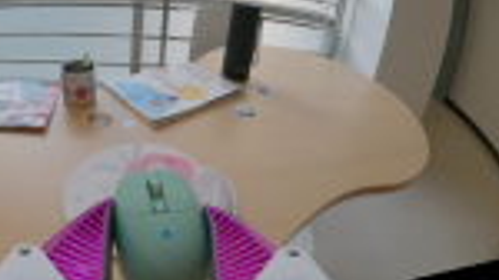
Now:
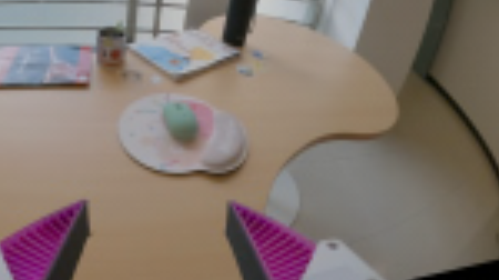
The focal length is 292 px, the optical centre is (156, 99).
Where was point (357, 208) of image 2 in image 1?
[376, 252]
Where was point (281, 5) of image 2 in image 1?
[296, 34]
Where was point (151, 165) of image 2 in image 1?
hidden
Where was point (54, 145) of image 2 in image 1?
out of view
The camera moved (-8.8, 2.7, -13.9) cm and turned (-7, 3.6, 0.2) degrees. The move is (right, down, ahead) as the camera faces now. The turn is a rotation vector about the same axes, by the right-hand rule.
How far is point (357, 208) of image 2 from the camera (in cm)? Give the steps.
In image 1: (376, 252)
Lens distortion: too large to triangulate
Estimated depth ≈ 133.3 cm
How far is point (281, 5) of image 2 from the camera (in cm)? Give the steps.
In image 1: (296, 34)
Lens distortion: too large to triangulate
Estimated depth ≈ 224.1 cm
